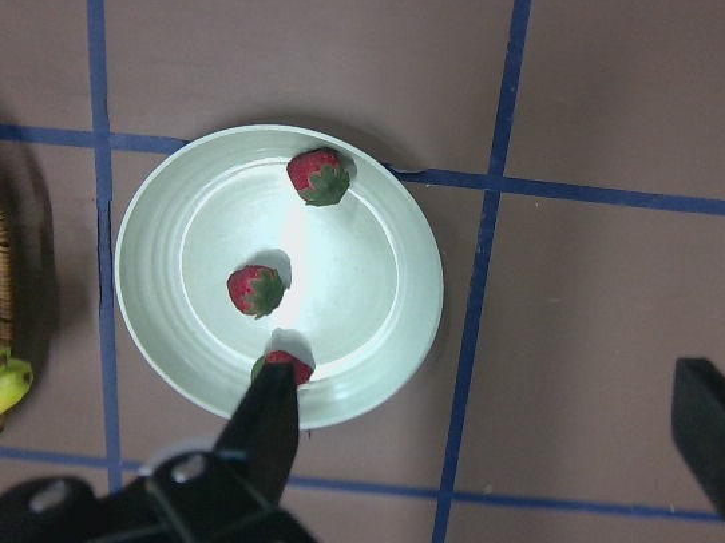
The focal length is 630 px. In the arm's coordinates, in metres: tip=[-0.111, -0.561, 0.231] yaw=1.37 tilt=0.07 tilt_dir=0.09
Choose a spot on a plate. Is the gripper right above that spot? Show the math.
Plate: at (218, 209)
Where the gripper would land: (458, 181)
Gap right in the picture ≈ -0.145 m
Gap up in the picture ≈ -0.013 m
Picture right, in the arm's axes = (cos(yaw), sin(yaw)) = (cos(1.37), sin(1.37)) = (0.199, 0.980)
Picture up, in the arm's axes = (-sin(yaw), cos(yaw)) = (-0.980, 0.199)
Move = gap right × picture right + gap up × picture up = -0.145 × (0.199, 0.980) + (-0.013) × (-0.980, 0.199) = (-0.016, -0.145) m
New position = tip + move = (-0.111, -0.561) + (-0.016, -0.145) = (-0.127, -0.706) m
Distance to move = √((-0.016)² + (-0.145)²) = 0.146 m
Lined up (within 0.02 m)? 0.146 ≥ 0.02, so no
